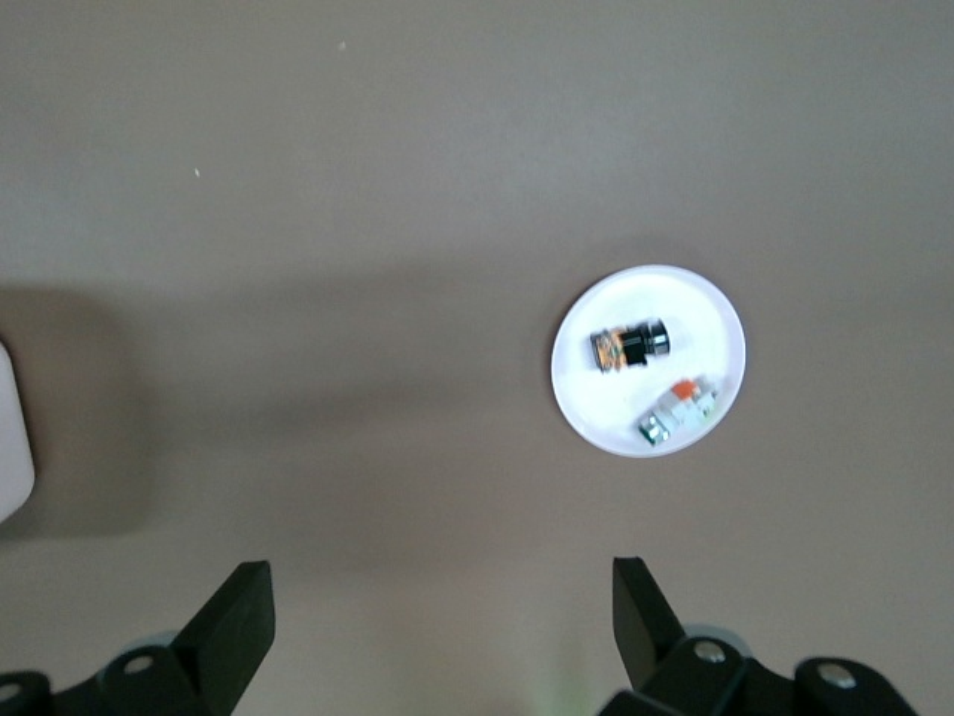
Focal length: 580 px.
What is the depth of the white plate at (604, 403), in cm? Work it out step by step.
Actual size ≈ 18.4 cm
Opposite edges: (552, 361), (744, 361)
Apparent size = 744 − 552 = 192 px
Distance from the camera = focal length × actual size / apparent size = 580 × 18.4 / 192 = 55.6 cm
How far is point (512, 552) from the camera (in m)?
0.606
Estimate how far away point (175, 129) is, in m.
0.495
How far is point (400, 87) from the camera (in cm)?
49.2
